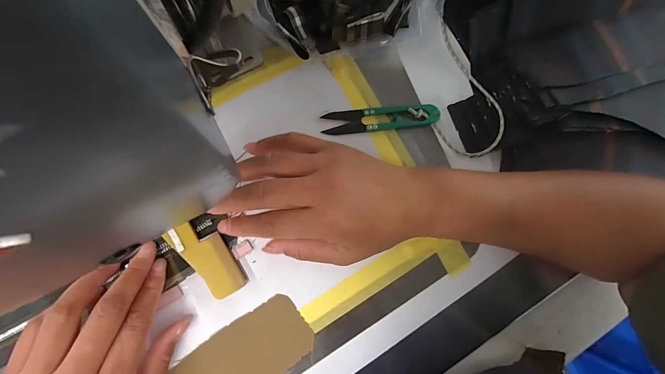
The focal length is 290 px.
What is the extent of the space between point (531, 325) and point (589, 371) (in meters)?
0.35

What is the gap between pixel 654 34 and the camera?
11.27 inches

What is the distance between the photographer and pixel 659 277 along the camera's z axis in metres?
0.21

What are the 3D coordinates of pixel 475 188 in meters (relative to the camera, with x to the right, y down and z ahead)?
(0.108, 0.001, 0.223)

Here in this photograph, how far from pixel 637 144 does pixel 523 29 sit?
6.42 inches

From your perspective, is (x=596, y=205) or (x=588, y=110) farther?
(x=588, y=110)

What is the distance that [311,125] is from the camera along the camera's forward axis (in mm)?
263

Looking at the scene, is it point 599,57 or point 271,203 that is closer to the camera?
point 271,203

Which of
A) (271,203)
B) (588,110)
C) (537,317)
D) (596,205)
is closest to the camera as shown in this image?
(271,203)

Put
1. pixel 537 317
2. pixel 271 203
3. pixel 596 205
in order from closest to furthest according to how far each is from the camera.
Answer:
pixel 271 203 < pixel 596 205 < pixel 537 317

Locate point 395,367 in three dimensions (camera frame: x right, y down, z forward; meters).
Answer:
(0.057, 0.164, 0.267)

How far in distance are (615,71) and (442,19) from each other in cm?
15.8

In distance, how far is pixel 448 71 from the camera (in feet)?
0.93

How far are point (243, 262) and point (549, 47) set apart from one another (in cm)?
32.7

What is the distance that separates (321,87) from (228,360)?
243 mm

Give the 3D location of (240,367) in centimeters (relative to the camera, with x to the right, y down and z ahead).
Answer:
(-7.3, 14.4, 23.5)

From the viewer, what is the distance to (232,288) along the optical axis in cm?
23.1

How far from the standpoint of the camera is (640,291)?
223 mm

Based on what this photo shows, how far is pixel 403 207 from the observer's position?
0.21 m

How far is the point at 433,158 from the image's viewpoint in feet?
0.89

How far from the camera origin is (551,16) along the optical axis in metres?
0.25

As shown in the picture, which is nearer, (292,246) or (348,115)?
(292,246)

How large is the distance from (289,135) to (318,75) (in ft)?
0.27
